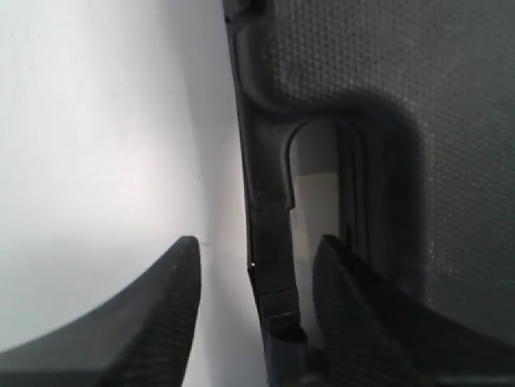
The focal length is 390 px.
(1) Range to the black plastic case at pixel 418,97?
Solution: About 11.4 centimeters.
